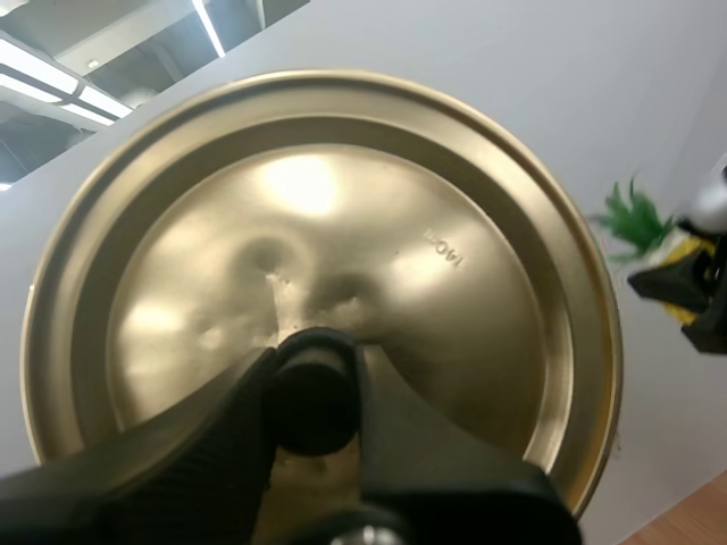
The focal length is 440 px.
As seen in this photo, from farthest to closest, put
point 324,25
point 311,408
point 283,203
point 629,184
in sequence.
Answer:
point 629,184 → point 324,25 → point 283,203 → point 311,408

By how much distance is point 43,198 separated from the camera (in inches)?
16.59

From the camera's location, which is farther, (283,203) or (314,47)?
(314,47)

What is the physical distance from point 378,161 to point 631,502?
0.67 metres

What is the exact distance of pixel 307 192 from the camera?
14.1cm

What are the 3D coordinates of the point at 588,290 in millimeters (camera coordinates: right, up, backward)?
(67, -6, -135)

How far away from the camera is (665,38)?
49.2cm

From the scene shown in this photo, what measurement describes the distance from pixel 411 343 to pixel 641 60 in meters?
0.52

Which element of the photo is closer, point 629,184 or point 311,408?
point 311,408

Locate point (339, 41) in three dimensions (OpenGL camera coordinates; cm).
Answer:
(-3.2, 23.0, -43.9)

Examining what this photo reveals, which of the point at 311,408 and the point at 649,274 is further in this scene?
the point at 649,274

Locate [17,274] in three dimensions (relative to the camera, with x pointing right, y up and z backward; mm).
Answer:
(-345, -3, -427)

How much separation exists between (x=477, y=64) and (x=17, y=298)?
52.3 cm

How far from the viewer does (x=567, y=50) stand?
474mm

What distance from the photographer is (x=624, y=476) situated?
58.5 cm

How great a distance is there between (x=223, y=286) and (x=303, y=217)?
35 mm

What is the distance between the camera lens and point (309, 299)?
0.14 metres

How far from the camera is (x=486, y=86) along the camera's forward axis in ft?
1.53

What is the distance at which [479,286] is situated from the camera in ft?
0.47

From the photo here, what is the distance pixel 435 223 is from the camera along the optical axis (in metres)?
0.14

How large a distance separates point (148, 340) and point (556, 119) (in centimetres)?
47.4

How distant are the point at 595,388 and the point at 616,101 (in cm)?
46.9

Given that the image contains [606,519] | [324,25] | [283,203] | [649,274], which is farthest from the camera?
[606,519]
